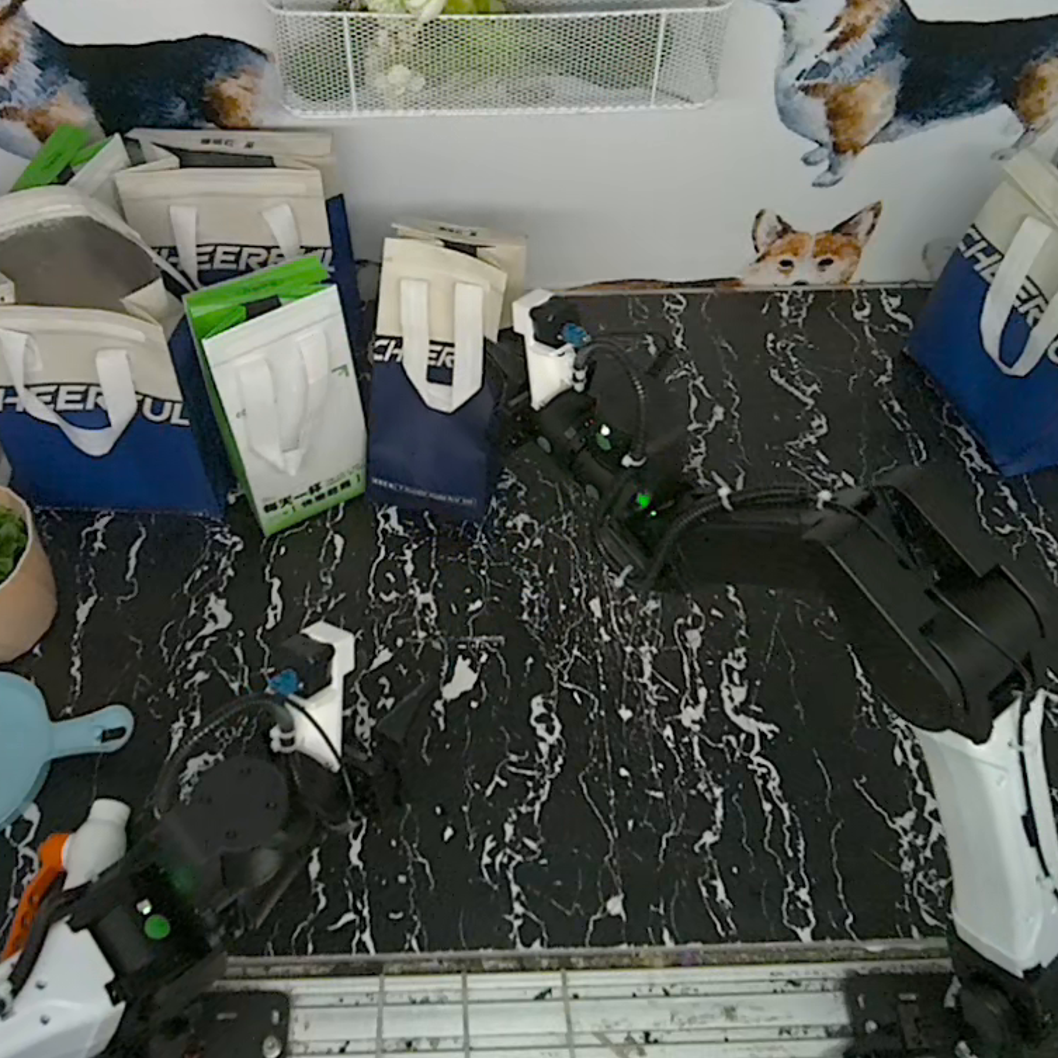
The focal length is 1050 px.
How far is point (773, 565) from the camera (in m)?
0.664
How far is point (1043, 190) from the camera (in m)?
0.985
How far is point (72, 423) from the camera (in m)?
0.944
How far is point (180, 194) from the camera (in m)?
0.996
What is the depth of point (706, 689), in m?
0.928
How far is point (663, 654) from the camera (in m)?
0.956
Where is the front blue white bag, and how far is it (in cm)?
(214, 210), 99.1 cm
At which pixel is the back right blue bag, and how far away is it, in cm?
(1047, 321), 97.6 cm
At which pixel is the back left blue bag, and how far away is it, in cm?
(90, 373), 88.2 cm
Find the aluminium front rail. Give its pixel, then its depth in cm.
(374, 1034), 76.2 cm
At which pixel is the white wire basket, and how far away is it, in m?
(590, 21), 0.860 m
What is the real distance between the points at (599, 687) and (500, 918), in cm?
20.6
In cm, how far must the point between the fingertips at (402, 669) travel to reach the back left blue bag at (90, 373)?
36.1
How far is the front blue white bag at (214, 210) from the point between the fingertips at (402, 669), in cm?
46.9
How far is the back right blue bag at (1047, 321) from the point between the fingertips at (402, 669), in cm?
67.3
